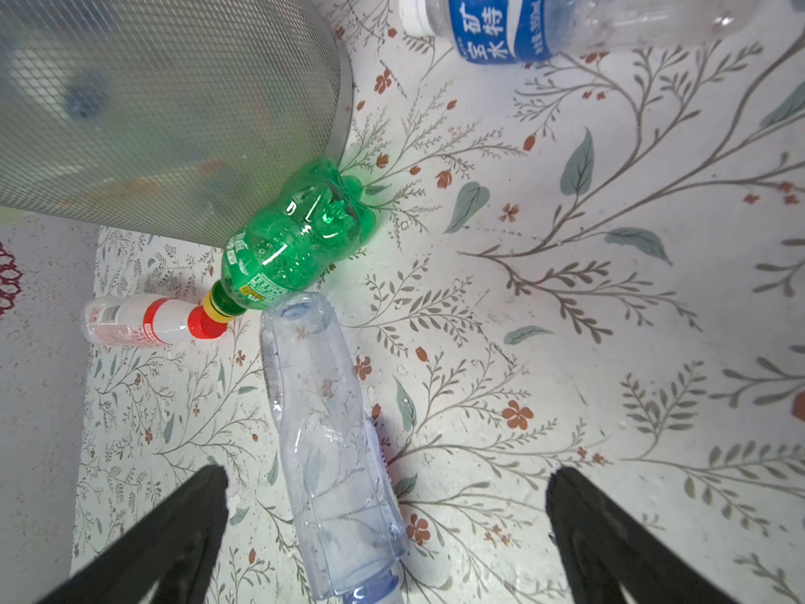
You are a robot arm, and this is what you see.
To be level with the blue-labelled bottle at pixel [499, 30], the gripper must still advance 5 inches.
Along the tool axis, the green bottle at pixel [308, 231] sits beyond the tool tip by 6 inches.
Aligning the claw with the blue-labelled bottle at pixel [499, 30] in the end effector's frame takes 2 inches to the right and 5 inches up.
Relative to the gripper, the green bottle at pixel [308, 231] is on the left.
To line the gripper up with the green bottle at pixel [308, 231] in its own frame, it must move 1 inch up.
